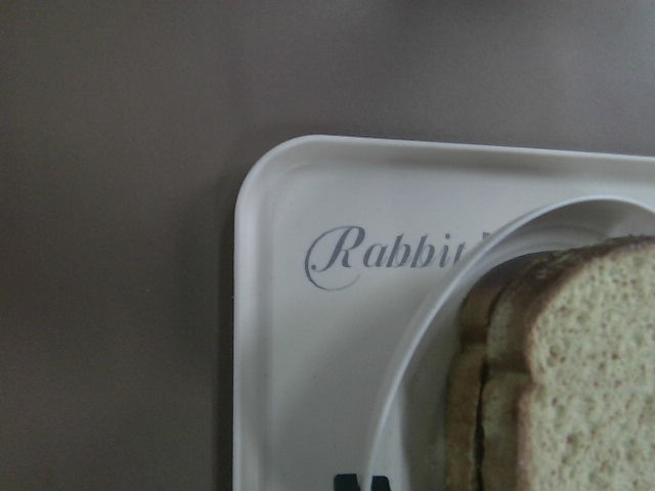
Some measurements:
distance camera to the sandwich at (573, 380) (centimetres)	14.5
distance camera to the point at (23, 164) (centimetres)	17.8
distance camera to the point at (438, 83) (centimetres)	21.7
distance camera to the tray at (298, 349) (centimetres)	19.7
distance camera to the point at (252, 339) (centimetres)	19.2
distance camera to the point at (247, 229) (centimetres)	19.2
